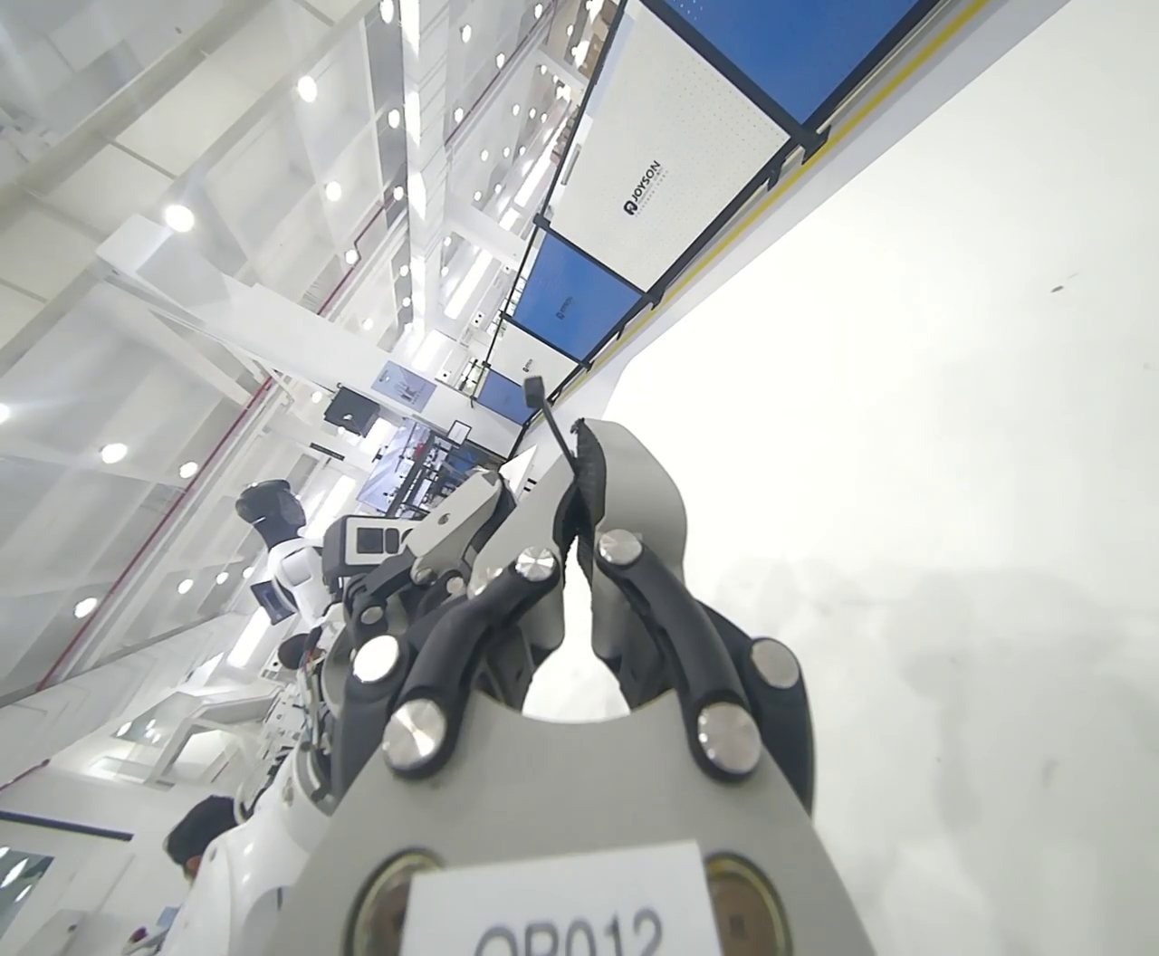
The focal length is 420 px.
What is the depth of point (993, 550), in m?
0.148
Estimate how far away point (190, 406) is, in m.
4.490
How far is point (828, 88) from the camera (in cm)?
170.6
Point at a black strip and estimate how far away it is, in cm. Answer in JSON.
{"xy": [127, 837], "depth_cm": 370.3}
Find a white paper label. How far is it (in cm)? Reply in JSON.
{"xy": [641, 901], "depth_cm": 4.5}
